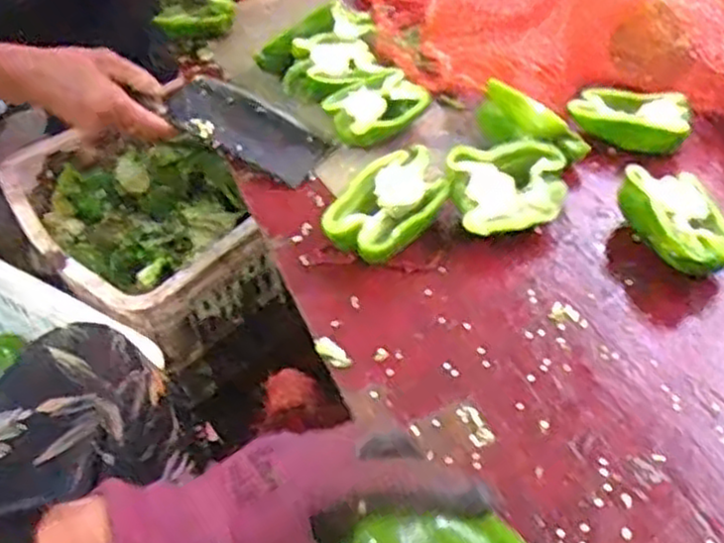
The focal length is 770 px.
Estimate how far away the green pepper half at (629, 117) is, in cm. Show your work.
Endpoints: (567, 112), (692, 120)
Physical size ≈ 12.1 cm
Size in pixels = √((692 − 567)² + (120 − 112)²) = 125 px
Distance from the camera = focal length × physical size ÷ size in pixels = 770 × 12.1 ÷ 125 = 74.5 cm
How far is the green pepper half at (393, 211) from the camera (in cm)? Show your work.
Endpoints: (327, 237), (428, 150)
Physical size ≈ 11.7 cm
Size in pixels = √((428 − 327)² + (237 − 150)²) = 133 px
Distance from the camera = focal length × physical size ÷ size in pixels = 770 × 11.7 ÷ 133 = 67.7 cm
